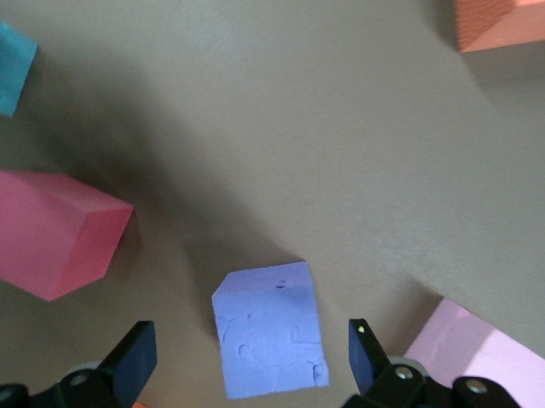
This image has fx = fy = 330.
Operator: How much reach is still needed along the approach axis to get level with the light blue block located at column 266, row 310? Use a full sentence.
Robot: The fingertips would draw level with the light blue block located at column 266, row 310 after a forward move of 2.0 centimetres.
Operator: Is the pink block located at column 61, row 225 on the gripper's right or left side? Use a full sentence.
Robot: With the gripper as reference, the pink block located at column 61, row 225 sits to the left.
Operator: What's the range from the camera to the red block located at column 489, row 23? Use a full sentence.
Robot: The red block located at column 489, row 23 sits 20.3 centimetres from the camera.
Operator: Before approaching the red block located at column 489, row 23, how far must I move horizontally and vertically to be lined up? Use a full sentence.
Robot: Getting the TCP in line with the red block located at column 489, row 23 takes 14.5 centimetres to the right and 16.7 centimetres up.
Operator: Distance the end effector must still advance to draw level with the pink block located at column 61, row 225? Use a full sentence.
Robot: The forward offset of the pink block located at column 61, row 225 from the gripper's fingertips along the gripper's axis is 2.7 centimetres.
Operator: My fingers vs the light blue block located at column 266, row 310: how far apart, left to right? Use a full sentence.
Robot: The side-to-side move that centers the gripper on the light blue block located at column 266, row 310 is 0.6 centimetres to the right.
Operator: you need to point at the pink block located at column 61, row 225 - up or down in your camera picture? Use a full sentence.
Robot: Going by the hand-eye camera, the hand must shift toward the pink block located at column 61, row 225 up.
